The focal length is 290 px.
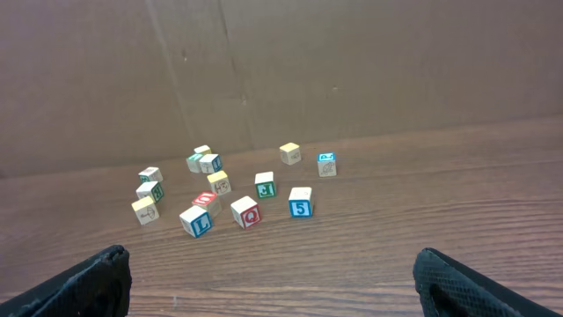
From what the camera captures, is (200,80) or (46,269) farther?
(200,80)

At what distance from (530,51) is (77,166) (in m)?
1.049

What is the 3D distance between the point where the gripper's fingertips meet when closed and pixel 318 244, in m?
0.270

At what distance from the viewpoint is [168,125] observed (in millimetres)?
661

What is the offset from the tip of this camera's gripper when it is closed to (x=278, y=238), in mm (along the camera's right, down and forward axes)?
(-1, 71, 279)

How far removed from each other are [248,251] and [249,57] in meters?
0.378

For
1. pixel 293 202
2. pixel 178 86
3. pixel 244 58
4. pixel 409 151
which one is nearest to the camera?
pixel 293 202

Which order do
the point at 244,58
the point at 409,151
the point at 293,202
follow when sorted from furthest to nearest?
the point at 244,58 > the point at 409,151 > the point at 293,202

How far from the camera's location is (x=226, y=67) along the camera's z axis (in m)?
0.581

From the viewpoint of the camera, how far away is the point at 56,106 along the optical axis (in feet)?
2.265

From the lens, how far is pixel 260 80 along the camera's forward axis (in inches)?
23.03

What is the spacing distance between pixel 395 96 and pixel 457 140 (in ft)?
0.457

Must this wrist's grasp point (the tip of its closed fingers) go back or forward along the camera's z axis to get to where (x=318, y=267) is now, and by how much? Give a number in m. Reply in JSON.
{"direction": "forward", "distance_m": 0.225}

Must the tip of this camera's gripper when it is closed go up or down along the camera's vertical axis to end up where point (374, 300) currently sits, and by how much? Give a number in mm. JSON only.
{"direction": "down", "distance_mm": 102}

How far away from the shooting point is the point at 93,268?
7.7cm

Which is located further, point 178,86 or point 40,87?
point 40,87

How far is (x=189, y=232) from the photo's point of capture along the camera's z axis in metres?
0.409

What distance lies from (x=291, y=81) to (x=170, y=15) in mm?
267

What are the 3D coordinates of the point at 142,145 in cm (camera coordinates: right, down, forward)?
(-33.5, -2.8, 69.9)

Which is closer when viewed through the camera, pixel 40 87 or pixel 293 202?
pixel 293 202

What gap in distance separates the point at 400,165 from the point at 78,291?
1.573 feet

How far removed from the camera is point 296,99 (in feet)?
1.943

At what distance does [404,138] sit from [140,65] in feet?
1.864

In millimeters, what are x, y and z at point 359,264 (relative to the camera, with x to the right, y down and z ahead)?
(88, 118, 312)

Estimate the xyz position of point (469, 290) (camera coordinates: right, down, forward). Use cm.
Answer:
(4.7, 3.3, 6.9)

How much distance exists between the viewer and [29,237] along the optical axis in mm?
489

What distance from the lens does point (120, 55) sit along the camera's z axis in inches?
23.66
